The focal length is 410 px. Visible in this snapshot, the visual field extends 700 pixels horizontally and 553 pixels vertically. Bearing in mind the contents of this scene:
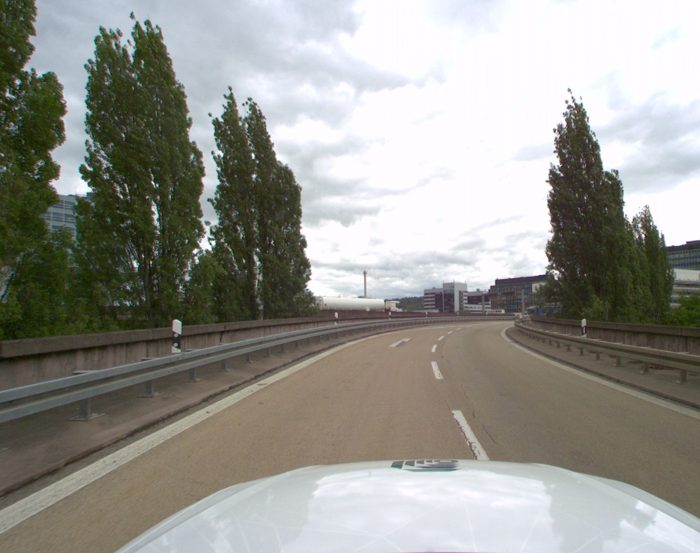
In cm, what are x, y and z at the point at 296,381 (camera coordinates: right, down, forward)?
(-104, 215, 860)

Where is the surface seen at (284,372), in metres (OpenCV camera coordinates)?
(-1.45, 2.23, 9.82)

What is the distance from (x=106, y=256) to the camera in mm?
24000

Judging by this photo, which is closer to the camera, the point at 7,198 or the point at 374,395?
the point at 374,395

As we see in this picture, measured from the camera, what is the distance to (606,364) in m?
9.92

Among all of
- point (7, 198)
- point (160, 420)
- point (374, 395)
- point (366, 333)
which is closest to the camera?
point (160, 420)

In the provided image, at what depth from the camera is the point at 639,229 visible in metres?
50.0

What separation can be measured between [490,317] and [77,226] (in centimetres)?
5294

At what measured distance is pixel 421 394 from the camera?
23.3 feet

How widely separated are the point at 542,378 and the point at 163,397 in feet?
24.5

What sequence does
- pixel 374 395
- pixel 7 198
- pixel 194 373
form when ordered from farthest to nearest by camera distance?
pixel 7 198 > pixel 194 373 > pixel 374 395

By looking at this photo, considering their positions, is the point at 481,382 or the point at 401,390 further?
the point at 481,382

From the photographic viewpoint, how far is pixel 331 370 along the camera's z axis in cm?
1015

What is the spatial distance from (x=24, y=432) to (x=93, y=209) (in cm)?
2185

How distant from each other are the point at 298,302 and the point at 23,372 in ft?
85.5

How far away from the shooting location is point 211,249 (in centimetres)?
3172

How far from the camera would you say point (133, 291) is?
23.1 meters

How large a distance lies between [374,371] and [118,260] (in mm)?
19191

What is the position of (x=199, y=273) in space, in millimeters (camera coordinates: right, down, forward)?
(-8025, -101, 24430)

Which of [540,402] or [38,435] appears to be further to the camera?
[540,402]

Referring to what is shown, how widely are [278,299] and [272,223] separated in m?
5.49

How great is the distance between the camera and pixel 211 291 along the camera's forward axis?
3084 cm

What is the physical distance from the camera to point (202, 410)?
6.34 meters
